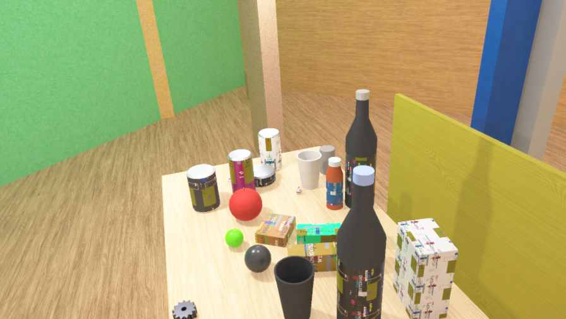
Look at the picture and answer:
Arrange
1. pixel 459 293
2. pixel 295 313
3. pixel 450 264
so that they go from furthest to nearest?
1. pixel 459 293
2. pixel 295 313
3. pixel 450 264

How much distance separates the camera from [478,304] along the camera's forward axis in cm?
114.5

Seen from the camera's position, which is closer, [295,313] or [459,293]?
[295,313]

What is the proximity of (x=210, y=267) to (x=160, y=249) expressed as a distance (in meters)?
1.34

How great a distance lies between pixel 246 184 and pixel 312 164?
0.19 meters

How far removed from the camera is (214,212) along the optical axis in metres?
1.02

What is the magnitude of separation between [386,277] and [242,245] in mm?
323

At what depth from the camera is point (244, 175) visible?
3.419 feet

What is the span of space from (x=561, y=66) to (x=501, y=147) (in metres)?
1.02

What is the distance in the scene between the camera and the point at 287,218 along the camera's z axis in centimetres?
93.5

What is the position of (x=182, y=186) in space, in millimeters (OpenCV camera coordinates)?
(-298, 80, 1157)

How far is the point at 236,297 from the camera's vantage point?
2.472 feet

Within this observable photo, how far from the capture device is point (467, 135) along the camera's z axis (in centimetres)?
105.7

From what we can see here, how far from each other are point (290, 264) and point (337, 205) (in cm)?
32.8

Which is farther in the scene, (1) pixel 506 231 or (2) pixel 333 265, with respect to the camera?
(1) pixel 506 231

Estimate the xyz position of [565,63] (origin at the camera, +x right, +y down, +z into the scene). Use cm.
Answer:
(119.7, -40.6, 165.0)

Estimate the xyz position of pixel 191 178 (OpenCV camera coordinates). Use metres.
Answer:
(-0.230, 0.048, 0.978)

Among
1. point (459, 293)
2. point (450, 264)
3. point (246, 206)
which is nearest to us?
point (450, 264)

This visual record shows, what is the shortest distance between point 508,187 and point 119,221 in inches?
81.22

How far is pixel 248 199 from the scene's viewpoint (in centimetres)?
94.1

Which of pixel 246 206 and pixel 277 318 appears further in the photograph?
pixel 246 206

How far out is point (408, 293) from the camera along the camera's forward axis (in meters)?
0.68

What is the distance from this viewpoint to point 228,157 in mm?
1036
